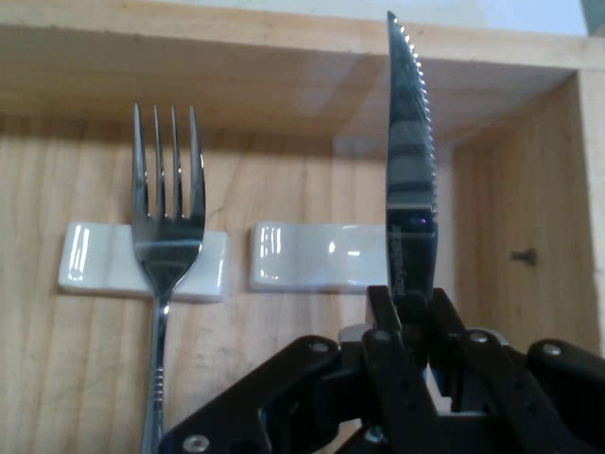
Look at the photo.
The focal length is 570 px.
Can you estimate how far the blade at pixel (x=409, y=180) is from pixel (x=64, y=243), in centimeters?
Answer: 17.1
Taking 20 cm as the threshold, is pixel (x=342, y=313) beyond it from the camera? True or false?
Answer: true
From the camera's point of view, how much farther is the blade at pixel (x=409, y=180) than pixel (x=374, y=383), in centimeters?
Answer: 5.4
